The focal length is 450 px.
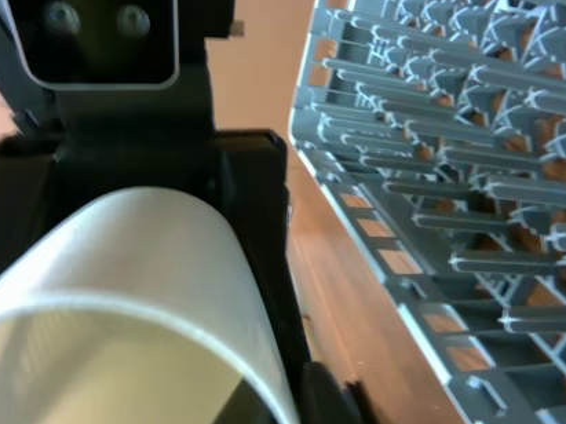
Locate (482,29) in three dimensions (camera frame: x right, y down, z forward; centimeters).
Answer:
(17.3, -15.8, 38.6)

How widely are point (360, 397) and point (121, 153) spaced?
0.521 m

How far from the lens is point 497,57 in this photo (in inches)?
14.76

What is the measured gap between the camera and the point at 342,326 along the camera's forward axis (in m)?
0.635

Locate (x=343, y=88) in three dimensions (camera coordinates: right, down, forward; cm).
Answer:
(7.9, -15.9, 58.1)

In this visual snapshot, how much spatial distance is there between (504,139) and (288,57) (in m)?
0.486

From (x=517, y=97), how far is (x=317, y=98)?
11.37 inches

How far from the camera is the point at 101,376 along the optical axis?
117mm

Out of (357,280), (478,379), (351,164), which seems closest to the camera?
(478,379)

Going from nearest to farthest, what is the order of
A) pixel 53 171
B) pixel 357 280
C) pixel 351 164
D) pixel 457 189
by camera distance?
pixel 53 171, pixel 457 189, pixel 351 164, pixel 357 280

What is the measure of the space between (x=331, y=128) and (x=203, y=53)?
1.402ft

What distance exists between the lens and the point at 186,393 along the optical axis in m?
0.116

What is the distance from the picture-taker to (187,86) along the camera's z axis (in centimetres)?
14.3

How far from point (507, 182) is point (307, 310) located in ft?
1.793

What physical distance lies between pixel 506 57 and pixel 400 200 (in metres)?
0.163

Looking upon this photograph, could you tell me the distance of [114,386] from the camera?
117 millimetres

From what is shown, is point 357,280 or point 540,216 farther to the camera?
point 357,280

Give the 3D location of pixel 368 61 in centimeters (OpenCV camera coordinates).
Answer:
(10.6, -18.7, 55.7)

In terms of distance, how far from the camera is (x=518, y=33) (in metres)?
0.347

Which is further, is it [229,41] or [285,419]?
[229,41]

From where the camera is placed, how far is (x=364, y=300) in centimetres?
57.9

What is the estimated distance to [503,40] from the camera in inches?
13.71

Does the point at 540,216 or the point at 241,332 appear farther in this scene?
the point at 540,216
